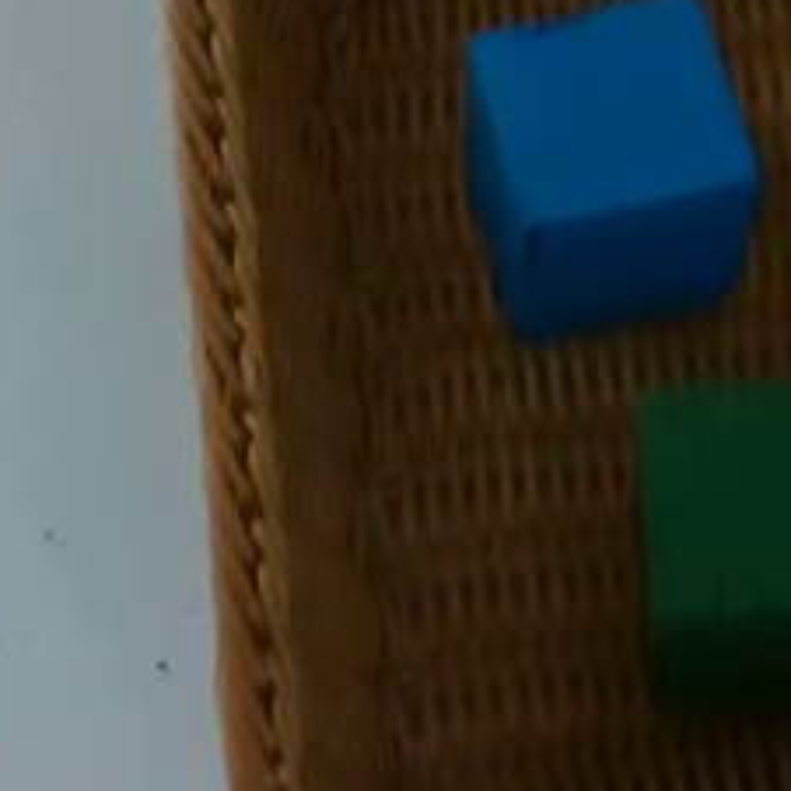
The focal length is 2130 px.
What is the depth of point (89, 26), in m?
0.520
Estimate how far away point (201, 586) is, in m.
0.455
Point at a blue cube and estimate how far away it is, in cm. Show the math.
Location: (607, 148)
Opposite edges: (577, 16), (643, 317)
Span in the image = √((643 − 577)² + (317 − 16)²) = 308 px
Physical span ≈ 6.6 cm
Depth = focal length × physical span ÷ span in the image = 2130 × 6.6 ÷ 308 = 45.6 cm
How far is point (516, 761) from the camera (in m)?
0.427
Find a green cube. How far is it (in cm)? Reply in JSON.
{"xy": [771, 484], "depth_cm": 39.5}
